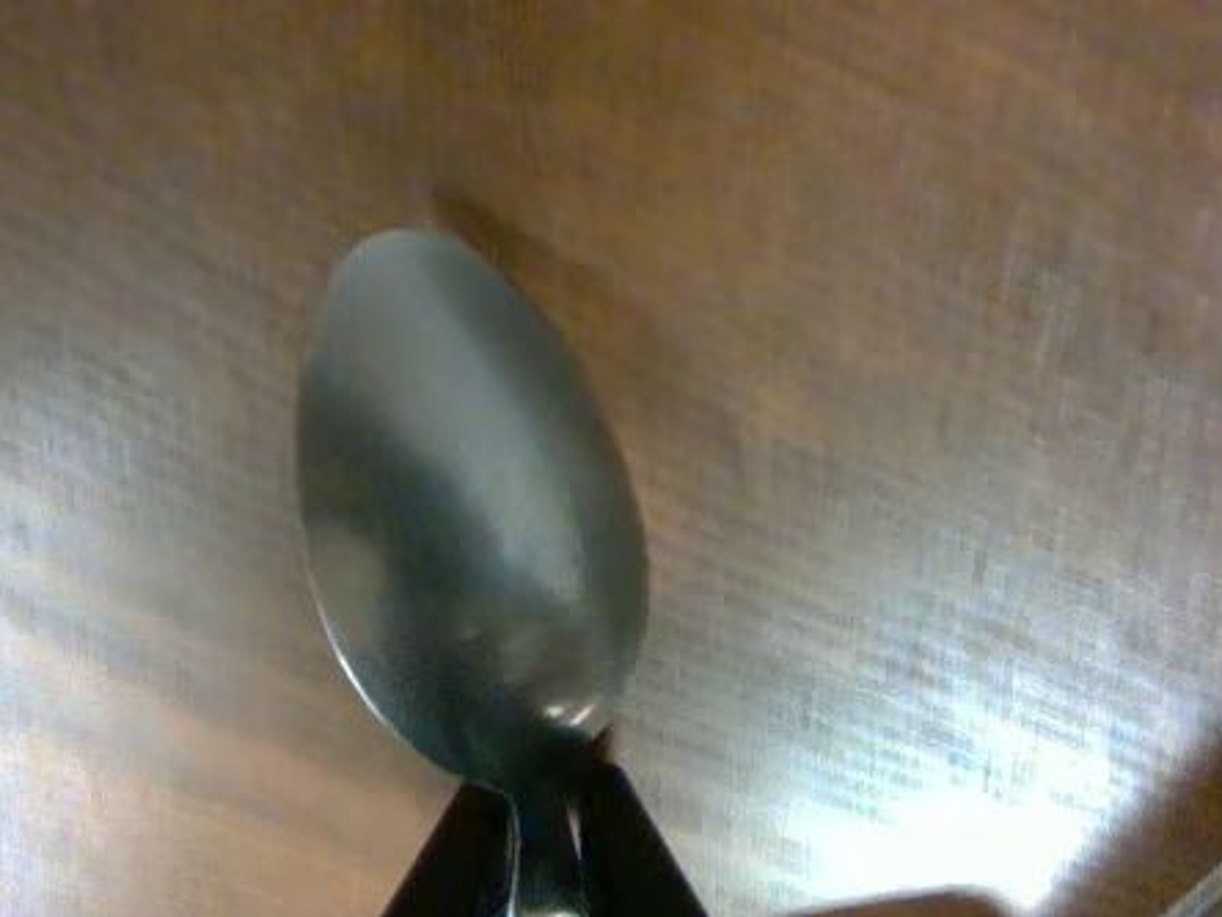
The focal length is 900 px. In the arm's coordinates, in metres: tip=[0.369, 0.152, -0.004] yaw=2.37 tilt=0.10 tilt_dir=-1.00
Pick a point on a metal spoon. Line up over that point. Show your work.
Metal spoon: at (472, 510)
Where the gripper would land: (540, 814)
Gap right in the image ≈ -0.006 m
Gap up in the image ≈ 0.035 m
Image right, in the arm's axes = (cos(yaw), sin(yaw)) = (cos(2.37), sin(2.37)) = (-0.717, 0.697)
Image up, in the arm's axes = (-sin(yaw), cos(yaw)) = (-0.697, -0.717)
Move = gap right × image right + gap up × image up = -0.006 × (-0.717, 0.697) + 0.035 × (-0.697, -0.717) = (-0.020, -0.029) m
Goal = tip + move = (0.369, 0.152) + (-0.020, -0.029) = (0.349, 0.123) m
Length of the move = √((-0.020)² + (-0.029)²) = 0.035 m
Already lined up (within 0.02 m)? 0.035 ≥ 0.02, so no
